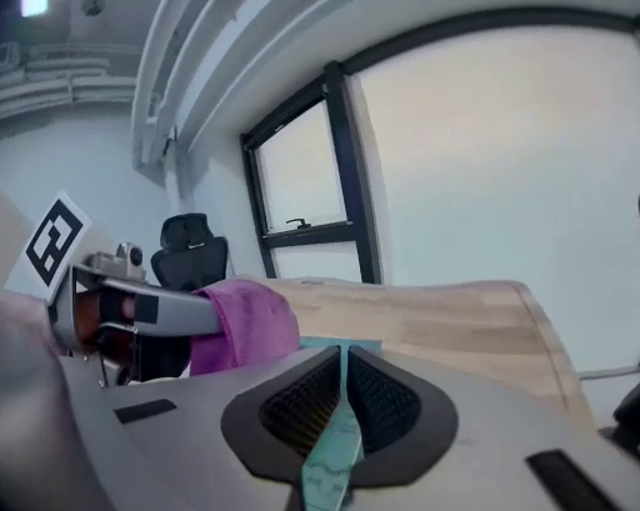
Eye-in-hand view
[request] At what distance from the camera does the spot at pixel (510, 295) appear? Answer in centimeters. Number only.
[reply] 29.6
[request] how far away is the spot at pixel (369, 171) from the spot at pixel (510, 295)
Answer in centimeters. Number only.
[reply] 80.4
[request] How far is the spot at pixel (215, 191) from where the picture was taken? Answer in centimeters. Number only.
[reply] 123.0
